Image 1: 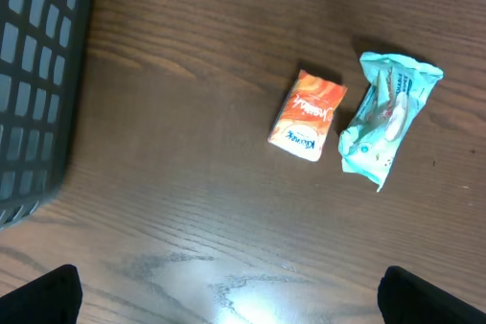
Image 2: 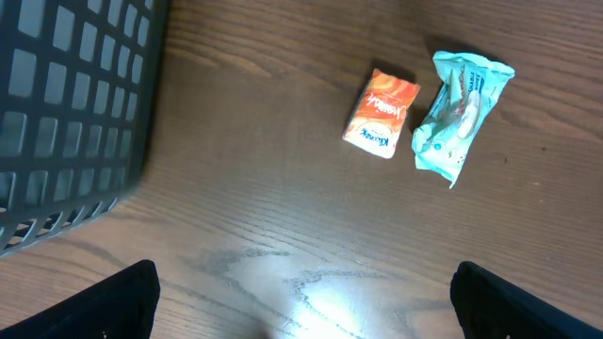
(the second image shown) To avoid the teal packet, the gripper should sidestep left.
